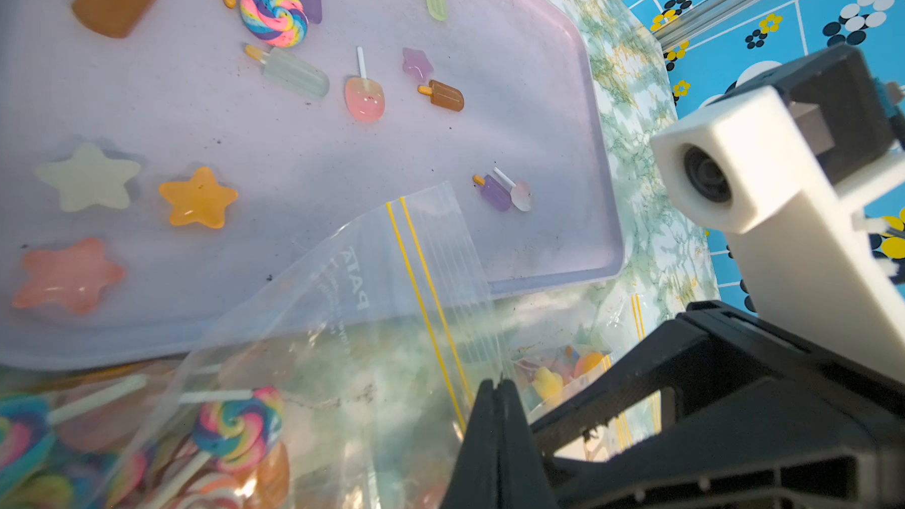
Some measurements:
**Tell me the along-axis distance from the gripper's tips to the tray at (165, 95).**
74 millimeters

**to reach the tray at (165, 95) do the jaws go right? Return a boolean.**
false

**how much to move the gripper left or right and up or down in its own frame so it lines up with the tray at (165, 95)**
left: 128 millimeters, then up: 65 millimeters

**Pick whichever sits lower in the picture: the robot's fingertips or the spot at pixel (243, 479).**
the spot at pixel (243, 479)

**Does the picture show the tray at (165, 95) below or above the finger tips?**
above

